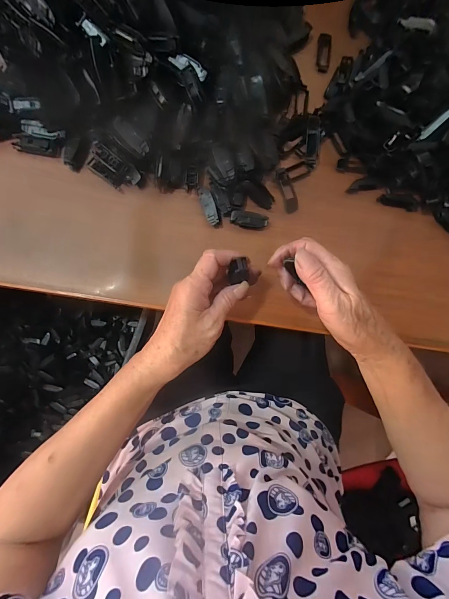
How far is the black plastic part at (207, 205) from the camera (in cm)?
38.2
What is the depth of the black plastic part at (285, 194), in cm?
39.5
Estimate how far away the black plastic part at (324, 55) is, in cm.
43.3
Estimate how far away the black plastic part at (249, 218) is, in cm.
39.2
